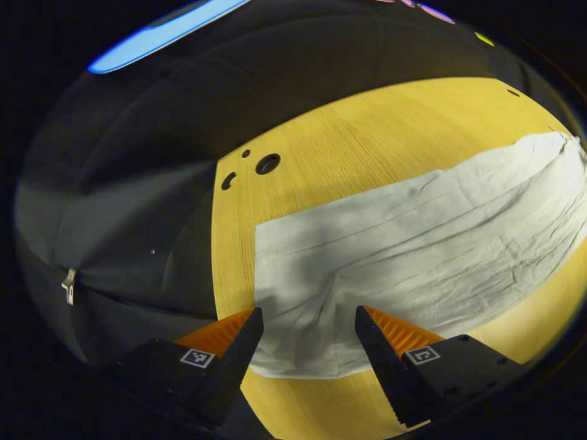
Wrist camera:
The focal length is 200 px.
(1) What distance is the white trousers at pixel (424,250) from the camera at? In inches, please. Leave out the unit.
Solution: 6.4
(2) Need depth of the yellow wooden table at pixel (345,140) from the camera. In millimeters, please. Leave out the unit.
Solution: 298
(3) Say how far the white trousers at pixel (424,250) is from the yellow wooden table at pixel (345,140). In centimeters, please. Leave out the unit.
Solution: 23.5
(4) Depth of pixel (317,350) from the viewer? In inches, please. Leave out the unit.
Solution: 6.2
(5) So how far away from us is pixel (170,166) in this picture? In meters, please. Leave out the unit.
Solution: 0.370
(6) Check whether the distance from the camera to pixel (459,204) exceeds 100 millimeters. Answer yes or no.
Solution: Yes.
